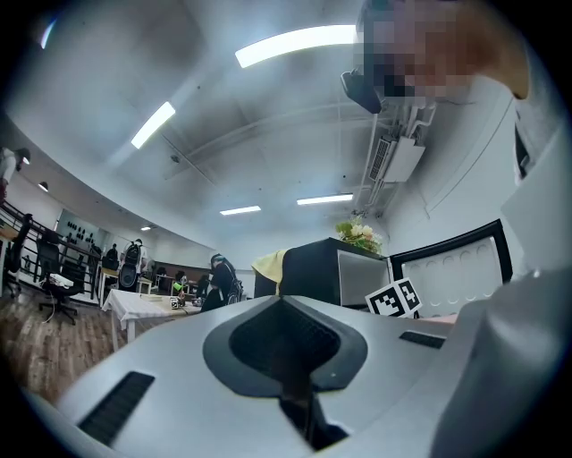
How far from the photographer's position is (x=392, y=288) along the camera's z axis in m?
0.198

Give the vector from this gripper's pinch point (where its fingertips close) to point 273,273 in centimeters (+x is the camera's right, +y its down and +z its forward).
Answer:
(-4.0, 6.8, 24.7)

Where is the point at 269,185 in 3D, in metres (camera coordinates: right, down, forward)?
(-0.402, -1.130, 3.405)

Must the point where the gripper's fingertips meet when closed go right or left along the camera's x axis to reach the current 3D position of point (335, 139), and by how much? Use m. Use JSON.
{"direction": "right", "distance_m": 0.935}

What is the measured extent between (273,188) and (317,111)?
7.032ft

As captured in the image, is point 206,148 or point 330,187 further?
point 330,187

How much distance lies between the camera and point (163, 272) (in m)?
3.462

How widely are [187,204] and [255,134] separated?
3081 mm

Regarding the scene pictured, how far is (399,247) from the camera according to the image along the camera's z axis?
2.756 m

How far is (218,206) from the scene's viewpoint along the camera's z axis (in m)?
4.217

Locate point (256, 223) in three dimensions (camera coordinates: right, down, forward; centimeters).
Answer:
(-100.5, -19.9, 462.5)

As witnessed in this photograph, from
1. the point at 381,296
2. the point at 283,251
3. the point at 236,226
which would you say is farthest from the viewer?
the point at 236,226

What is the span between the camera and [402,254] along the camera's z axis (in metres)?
0.406

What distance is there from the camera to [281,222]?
437.2cm

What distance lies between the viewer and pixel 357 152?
2332 mm

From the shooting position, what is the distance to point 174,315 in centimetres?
91.7

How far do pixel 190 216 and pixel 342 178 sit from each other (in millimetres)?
4546

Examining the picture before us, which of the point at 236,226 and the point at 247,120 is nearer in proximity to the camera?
the point at 247,120

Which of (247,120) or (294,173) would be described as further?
(294,173)

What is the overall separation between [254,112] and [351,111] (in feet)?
5.133

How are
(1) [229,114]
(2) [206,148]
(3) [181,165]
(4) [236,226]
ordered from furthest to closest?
(4) [236,226] → (3) [181,165] → (2) [206,148] → (1) [229,114]

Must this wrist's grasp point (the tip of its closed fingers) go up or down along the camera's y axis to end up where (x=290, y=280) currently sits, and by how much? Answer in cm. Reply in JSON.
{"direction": "down", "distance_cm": 7.4}

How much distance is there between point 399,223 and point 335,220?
1747mm

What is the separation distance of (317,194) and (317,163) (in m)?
1.059

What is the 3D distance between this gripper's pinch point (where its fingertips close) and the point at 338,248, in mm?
190

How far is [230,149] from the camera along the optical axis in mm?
2320

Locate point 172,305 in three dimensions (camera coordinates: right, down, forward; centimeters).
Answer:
(-117.0, 79.6, 104.0)
